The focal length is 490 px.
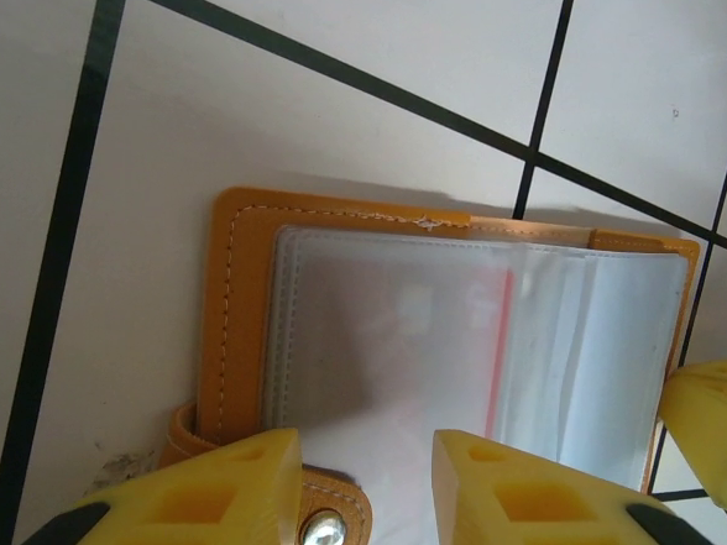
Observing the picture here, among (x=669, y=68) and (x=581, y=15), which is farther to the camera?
(x=669, y=68)

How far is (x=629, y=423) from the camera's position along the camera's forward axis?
0.505ft

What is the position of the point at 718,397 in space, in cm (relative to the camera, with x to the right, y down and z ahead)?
(10.7, 3.8, 14.7)

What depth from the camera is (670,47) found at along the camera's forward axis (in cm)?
15.1

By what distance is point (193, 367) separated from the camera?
92 millimetres

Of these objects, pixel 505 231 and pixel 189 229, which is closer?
pixel 189 229

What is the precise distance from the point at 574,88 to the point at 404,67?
0.182 feet

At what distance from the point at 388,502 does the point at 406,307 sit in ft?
0.15

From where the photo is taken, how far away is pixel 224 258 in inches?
3.49

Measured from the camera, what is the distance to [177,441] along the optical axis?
3.43 inches

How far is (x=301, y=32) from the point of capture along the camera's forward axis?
9.4cm

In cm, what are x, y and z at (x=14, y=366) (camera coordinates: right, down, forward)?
(-5.7, 1.5, 7.8)

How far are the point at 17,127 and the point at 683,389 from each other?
0.19 metres

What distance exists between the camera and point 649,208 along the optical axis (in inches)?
6.18

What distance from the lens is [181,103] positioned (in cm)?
8.5

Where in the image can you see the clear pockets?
[399, 346]

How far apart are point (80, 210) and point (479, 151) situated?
0.09m
